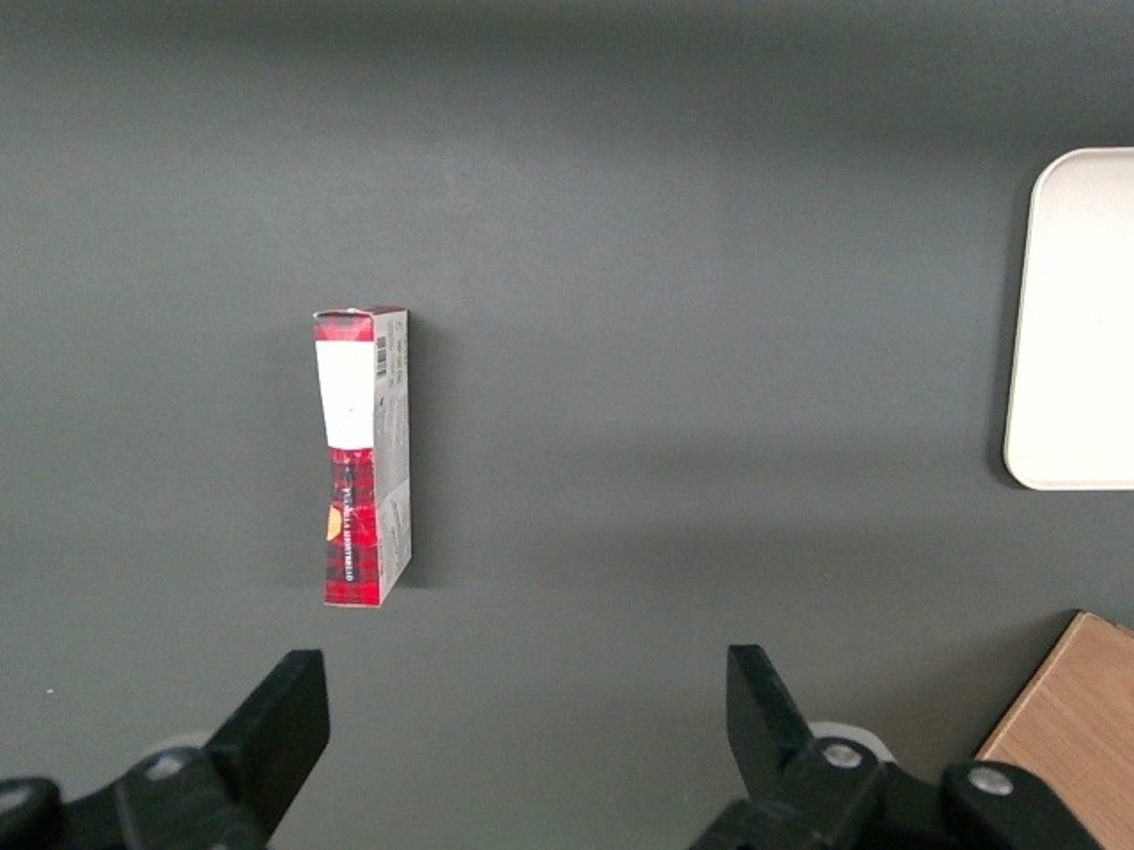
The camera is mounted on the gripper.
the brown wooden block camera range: 54 centimeters.
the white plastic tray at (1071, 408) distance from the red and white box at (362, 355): 54 centimeters.
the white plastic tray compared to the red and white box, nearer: The red and white box.
